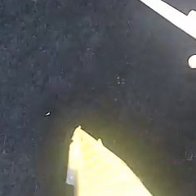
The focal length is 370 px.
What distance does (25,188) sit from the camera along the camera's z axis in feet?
0.53

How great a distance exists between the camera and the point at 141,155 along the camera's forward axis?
0.563 ft

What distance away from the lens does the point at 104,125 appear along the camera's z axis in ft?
0.55

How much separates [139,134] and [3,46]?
7.2cm

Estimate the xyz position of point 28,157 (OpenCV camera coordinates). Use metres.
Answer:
(-0.030, 0.026, 0.162)

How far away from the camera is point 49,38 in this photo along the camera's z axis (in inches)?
6.51

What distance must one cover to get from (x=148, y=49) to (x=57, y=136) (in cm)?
5.6

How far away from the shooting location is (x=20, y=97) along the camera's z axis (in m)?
0.16

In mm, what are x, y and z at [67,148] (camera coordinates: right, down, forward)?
(-13, 23, 165)

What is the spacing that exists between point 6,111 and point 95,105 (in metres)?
0.04

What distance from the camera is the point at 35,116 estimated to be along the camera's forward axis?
163 millimetres

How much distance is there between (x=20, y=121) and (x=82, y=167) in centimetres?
5.7

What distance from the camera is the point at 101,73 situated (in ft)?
0.56

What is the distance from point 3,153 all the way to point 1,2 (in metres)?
0.07

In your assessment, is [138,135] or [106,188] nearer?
[106,188]

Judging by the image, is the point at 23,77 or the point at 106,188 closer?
the point at 106,188

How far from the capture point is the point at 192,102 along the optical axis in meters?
0.18

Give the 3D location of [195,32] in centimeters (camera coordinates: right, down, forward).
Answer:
(4.3, -2.9, 17.7)

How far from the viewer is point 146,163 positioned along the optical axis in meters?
0.17

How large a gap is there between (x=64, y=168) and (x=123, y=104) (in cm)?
3.9

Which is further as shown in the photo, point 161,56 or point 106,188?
point 161,56
